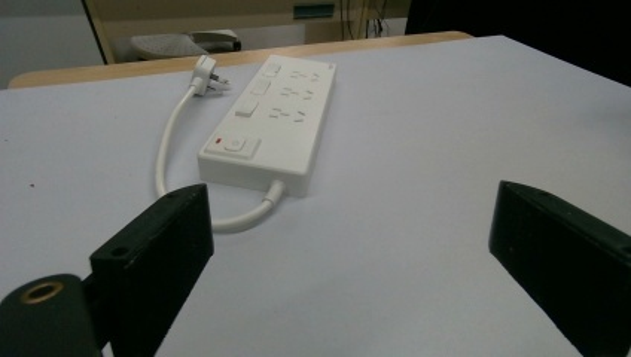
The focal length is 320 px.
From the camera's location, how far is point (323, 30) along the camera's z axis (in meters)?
1.920

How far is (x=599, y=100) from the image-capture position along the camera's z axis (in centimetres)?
44.7

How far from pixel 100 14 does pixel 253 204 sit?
131.3 cm

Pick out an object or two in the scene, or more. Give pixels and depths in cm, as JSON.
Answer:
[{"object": "power strip", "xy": [270, 118], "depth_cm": 29.2}]

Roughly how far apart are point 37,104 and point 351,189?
320mm

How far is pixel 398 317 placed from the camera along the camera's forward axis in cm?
18.9

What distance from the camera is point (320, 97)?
13.01 inches

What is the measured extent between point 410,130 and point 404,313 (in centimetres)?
20.9

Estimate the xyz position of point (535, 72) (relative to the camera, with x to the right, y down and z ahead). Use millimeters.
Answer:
(349, -170, 511)

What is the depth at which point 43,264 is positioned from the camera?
19.5 centimetres

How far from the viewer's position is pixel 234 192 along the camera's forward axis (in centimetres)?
25.2

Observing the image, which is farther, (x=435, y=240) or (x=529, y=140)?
(x=529, y=140)

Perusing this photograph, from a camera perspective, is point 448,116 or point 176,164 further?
point 448,116

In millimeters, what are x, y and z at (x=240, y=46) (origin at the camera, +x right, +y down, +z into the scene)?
(-474, -828, 2019)

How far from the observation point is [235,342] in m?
0.171

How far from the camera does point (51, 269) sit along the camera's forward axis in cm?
19.3

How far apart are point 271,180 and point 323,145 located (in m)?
0.083

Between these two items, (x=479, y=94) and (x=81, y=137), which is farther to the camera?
(x=479, y=94)
